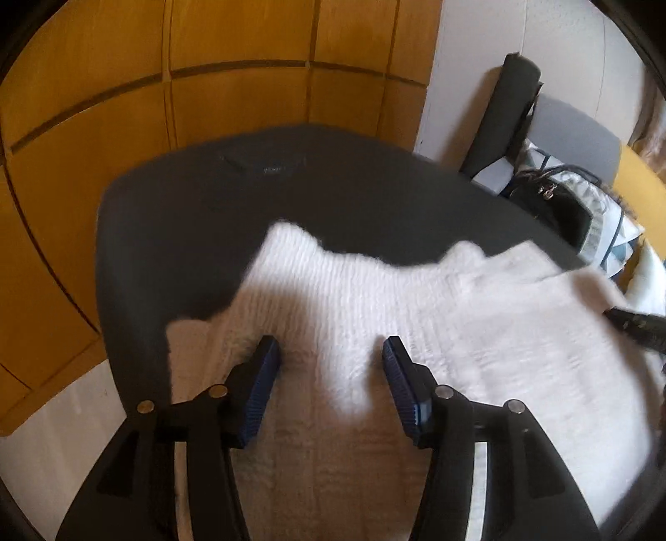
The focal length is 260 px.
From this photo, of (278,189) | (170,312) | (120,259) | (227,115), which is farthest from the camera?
(227,115)

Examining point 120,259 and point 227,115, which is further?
point 227,115

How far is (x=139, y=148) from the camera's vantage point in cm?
37.8

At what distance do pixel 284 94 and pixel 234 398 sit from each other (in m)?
0.71

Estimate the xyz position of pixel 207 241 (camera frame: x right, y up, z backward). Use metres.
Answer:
(-0.109, 0.033, -0.213)

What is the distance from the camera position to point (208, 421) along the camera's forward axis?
0.06 meters

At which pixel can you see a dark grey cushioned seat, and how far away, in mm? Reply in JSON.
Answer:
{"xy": [200, 217], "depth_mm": 241}

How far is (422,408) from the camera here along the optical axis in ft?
0.23

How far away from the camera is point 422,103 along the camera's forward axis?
1.00 metres

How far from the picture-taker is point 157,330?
14.3cm

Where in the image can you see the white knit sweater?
[416, 333]

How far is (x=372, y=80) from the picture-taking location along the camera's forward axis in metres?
0.70

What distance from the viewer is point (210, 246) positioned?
209 mm

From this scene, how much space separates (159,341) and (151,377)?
26 mm

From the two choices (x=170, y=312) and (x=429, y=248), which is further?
(x=429, y=248)

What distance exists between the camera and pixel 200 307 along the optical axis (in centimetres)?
16.2

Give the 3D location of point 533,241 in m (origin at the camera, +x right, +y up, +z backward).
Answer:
(0.279, 0.050, -0.262)

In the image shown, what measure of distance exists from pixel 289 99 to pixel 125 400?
721 millimetres

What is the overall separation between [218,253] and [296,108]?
605 millimetres
